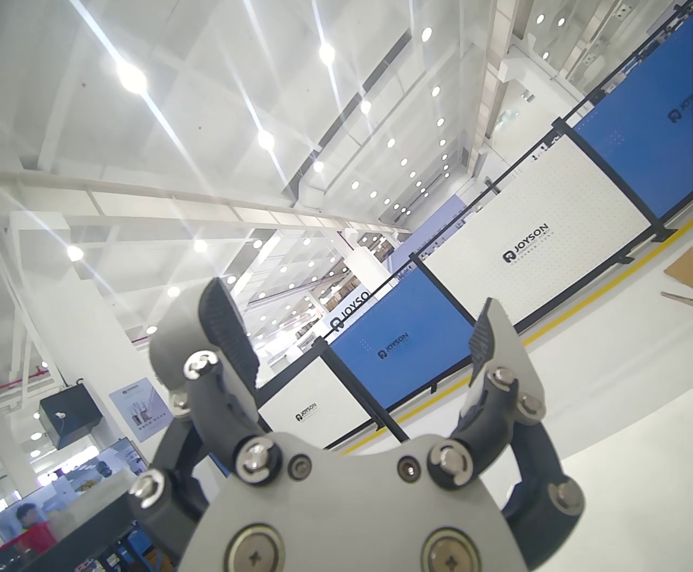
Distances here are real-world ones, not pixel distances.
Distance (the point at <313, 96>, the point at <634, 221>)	29 feet
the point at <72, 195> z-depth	16 feet
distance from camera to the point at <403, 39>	27 feet
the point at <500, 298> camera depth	7 feet
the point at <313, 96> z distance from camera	26 feet
